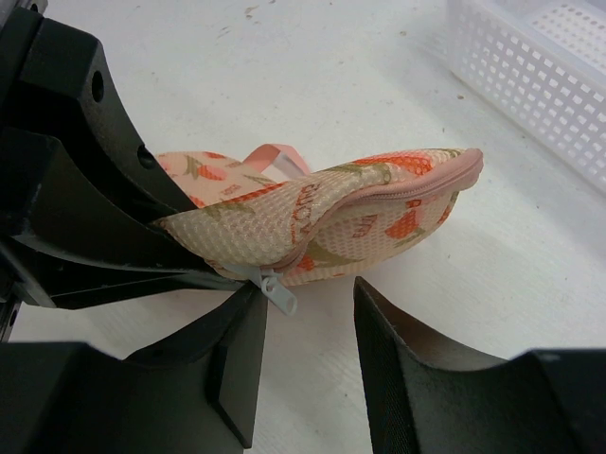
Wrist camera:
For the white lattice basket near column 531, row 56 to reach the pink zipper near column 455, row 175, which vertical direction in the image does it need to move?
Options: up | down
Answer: down
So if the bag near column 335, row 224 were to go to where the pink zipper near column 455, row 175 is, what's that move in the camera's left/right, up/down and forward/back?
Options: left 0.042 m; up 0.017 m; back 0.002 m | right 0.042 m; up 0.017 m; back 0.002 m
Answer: right 0.042 m; up 0.017 m; back 0.002 m
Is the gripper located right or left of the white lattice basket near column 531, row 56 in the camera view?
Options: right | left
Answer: left
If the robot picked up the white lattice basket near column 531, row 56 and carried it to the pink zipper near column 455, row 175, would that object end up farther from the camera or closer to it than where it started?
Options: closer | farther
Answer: closer
